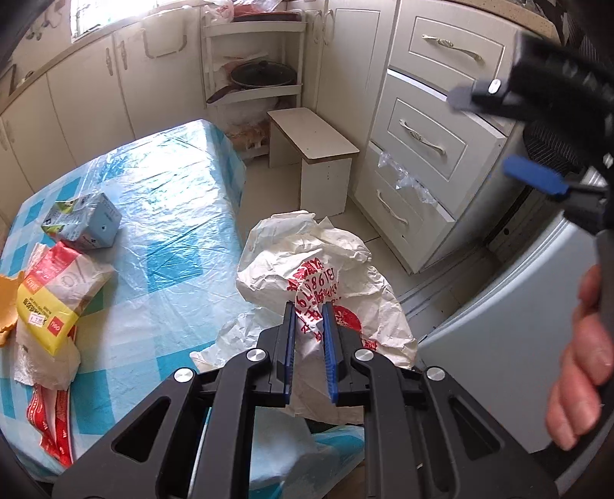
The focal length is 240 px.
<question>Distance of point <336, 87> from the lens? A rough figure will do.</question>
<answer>about 628mm</answer>
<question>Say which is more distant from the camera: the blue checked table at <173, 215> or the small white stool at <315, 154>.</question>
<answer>the small white stool</answer>
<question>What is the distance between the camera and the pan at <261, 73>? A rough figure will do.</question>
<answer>about 741mm</answer>
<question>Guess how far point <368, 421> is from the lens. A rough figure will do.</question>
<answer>about 50mm</answer>
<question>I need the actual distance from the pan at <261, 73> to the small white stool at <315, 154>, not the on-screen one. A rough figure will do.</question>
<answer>about 507mm</answer>
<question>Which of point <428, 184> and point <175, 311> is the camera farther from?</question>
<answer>point <428, 184></answer>
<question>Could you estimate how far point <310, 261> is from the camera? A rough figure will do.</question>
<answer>about 130mm</answer>
